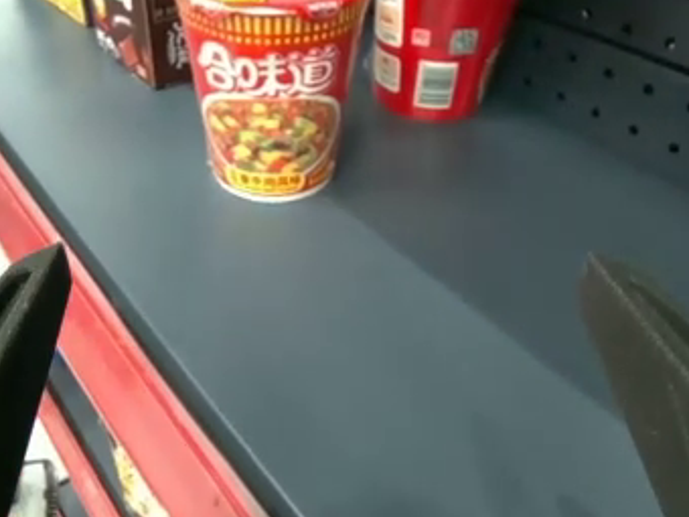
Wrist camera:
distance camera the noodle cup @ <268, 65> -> 0.306 m
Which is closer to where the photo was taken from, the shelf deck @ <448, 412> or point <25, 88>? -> The shelf deck @ <448, 412>
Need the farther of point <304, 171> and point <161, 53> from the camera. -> Point <161, 53>
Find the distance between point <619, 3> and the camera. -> 0.388 m
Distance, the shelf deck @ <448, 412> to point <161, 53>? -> 0.301 m
